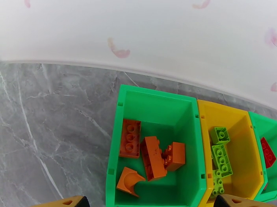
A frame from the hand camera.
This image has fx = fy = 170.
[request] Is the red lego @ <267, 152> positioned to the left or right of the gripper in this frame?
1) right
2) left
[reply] 1
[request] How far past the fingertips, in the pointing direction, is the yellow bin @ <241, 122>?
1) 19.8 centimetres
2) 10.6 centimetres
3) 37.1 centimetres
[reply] 1
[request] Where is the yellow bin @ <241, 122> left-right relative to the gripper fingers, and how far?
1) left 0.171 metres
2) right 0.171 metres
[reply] 2
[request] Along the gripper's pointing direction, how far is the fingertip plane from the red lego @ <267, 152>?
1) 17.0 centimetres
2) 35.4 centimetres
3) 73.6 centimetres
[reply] 1
